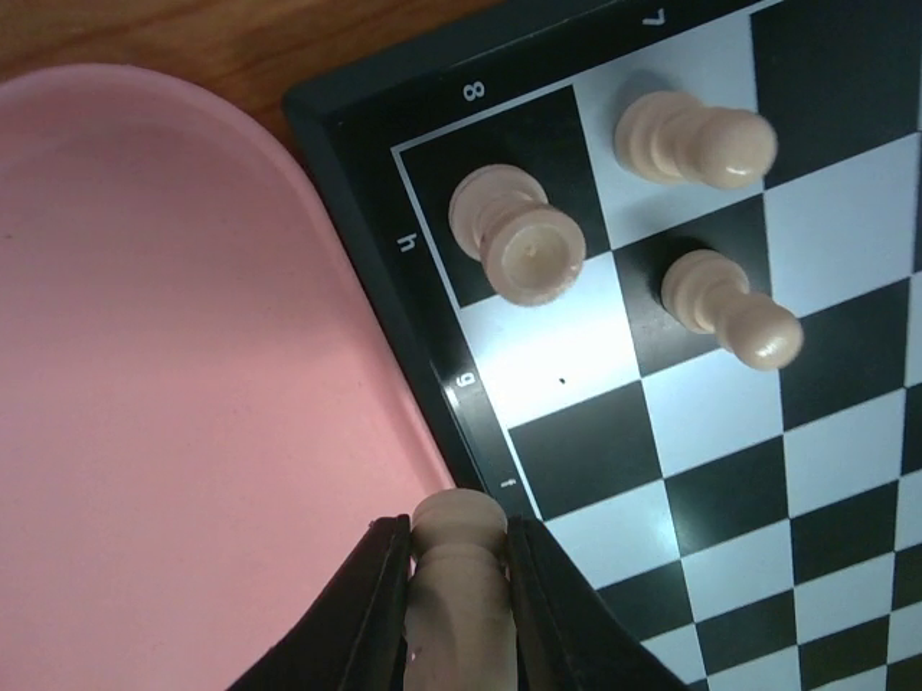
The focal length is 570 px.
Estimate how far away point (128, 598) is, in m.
0.152
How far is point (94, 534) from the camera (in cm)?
14.0
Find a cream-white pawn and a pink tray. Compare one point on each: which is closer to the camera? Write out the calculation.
Cream-white pawn: at (706, 287), depth ≈ 10.4 cm
Pink tray: at (212, 425), depth ≈ 13.0 cm
Compare the depths: 10.4 < 13.0
Answer: cream-white pawn
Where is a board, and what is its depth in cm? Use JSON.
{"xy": [735, 504], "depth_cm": 14.7}
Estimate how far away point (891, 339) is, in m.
0.129
